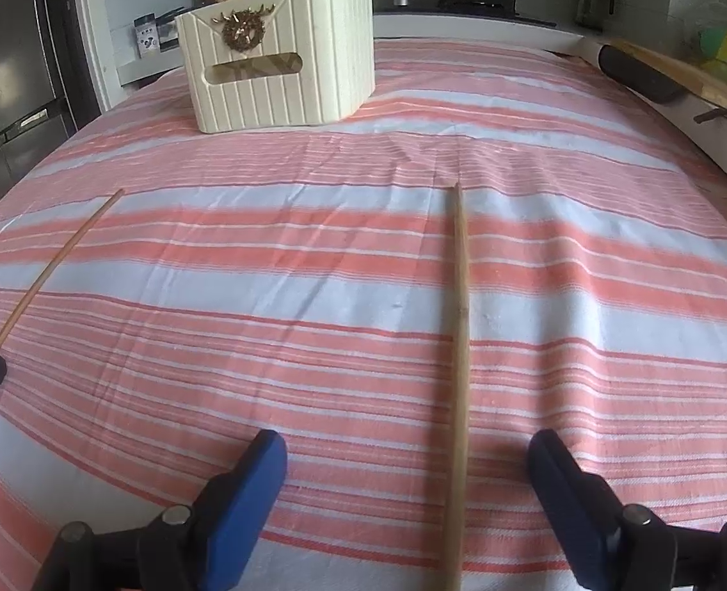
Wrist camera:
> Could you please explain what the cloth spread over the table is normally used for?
It is normally used to cover and protect a table.
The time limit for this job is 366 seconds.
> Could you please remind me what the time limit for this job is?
366 seconds
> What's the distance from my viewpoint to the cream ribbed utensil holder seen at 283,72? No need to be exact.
approximately 11 inches
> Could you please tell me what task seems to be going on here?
Possibly picking up thin wooden sticks.
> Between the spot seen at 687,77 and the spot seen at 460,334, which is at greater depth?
the spot seen at 687,77
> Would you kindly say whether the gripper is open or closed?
The gripper is open, with a wide gap between its two fingers.
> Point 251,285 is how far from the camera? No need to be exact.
approximately 7 inches
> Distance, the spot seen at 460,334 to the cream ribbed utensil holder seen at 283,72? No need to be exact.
approximately 10 inches
